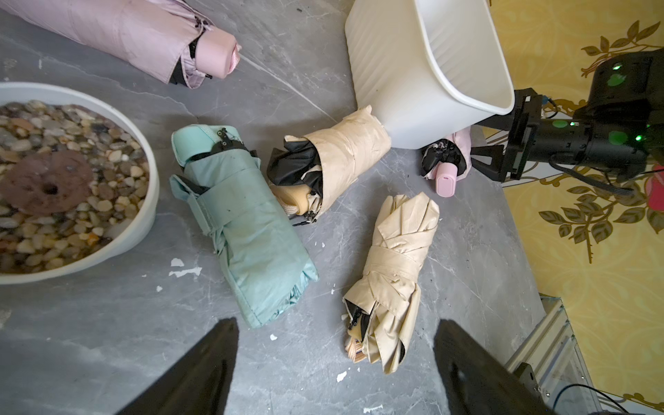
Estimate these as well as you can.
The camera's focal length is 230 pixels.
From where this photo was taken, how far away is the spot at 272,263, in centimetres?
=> Depth: 18.6 centimetres.
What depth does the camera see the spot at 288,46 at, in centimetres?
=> It's about 31.2 centimetres away.
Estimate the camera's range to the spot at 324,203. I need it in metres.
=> Maybe 0.231 metres.
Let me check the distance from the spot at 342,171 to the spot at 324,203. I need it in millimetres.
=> It's about 36 millimetres.
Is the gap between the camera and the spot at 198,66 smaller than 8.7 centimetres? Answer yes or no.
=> No.
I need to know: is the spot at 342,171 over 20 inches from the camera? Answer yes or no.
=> No.
